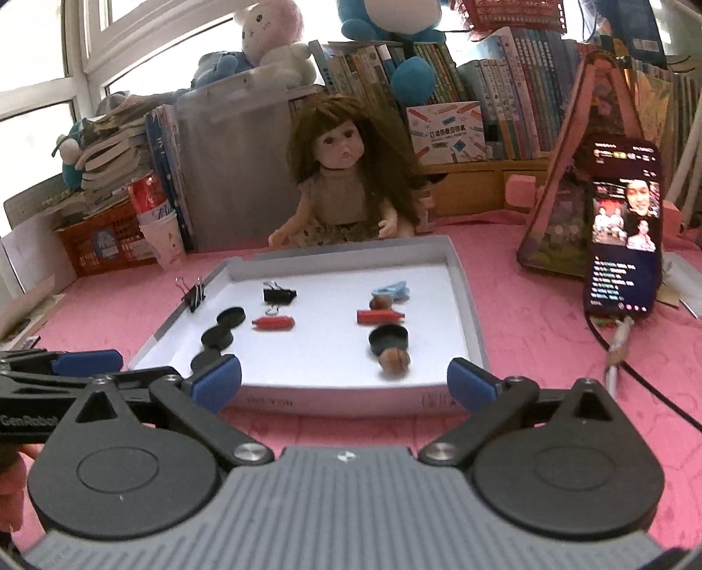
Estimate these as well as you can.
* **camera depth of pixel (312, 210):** 18.8 in.
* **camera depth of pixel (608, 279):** 9.2 in.
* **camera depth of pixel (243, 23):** 20.5 in.
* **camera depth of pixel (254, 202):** 21.5 in.
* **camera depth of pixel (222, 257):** 21.1 in.
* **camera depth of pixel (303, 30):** 19.2 in.
